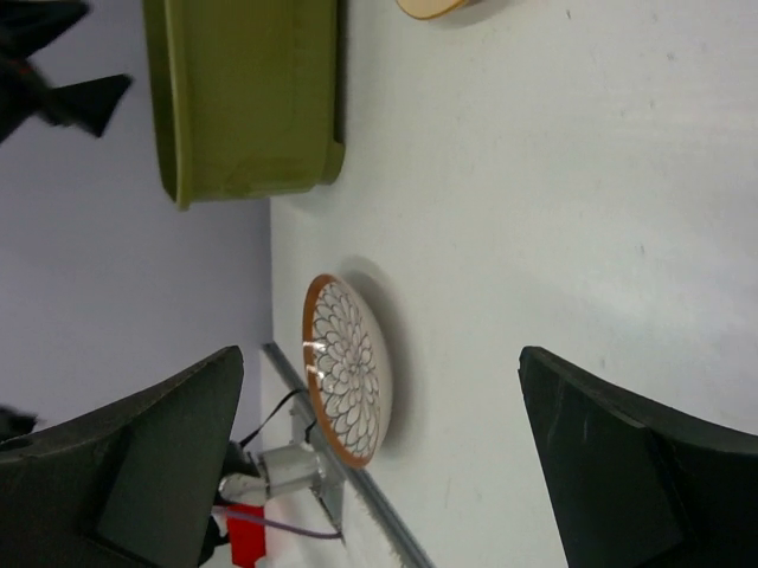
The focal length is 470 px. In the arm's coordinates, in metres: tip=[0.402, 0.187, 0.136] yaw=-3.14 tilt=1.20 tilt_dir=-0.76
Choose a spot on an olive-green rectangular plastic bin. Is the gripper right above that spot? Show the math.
Olive-green rectangular plastic bin: at (243, 70)
Going straight down, the gripper lands at: (651, 314)
Gap right in the picture ≈ -0.303 m
Gap up in the picture ≈ 0.174 m
Picture right, in the arm's axes = (cos(yaw), sin(yaw)) = (cos(-3.14), sin(-3.14)) = (-1.000, -0.002)
Picture up, in the arm's axes = (-sin(yaw), cos(yaw)) = (0.002, -1.000)
Move = gap right * picture right + gap up * picture up = -0.303 * (-1.000, -0.002) + 0.174 * (0.002, -1.000) = (0.303, -0.173) m
Goal = tip + move = (0.402, 0.187) + (0.303, -0.173) = (0.705, 0.014) m
Length of the move = sqrt(0.303^2 + (-0.173)^2) = 0.349 m
Lined up (within 0.02 m)? 0.349 >= 0.02, so no
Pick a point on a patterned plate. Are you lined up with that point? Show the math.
Patterned plate: at (344, 343)
Going straight down, the gripper lands at: (651, 314)
Gap right in the picture ≈ -0.344 m
Gap up in the picture ≈ -0.093 m
Picture right, in the arm's axes = (cos(yaw), sin(yaw)) = (cos(-3.14), sin(-3.14)) = (-1.000, -0.002)
Picture up, in the arm's axes = (-sin(yaw), cos(yaw)) = (0.002, -1.000)
Move = gap right * picture right + gap up * picture up = -0.344 * (-1.000, -0.002) + (-0.093) * (0.002, -1.000) = (0.344, 0.094) m
Goal = tip + move = (0.402, 0.187) + (0.344, 0.094) = (0.746, 0.281) m
Length of the move = sqrt(0.344^2 + 0.094^2) = 0.357 m
Lined up (within 0.02 m)? 0.357 >= 0.02, so no
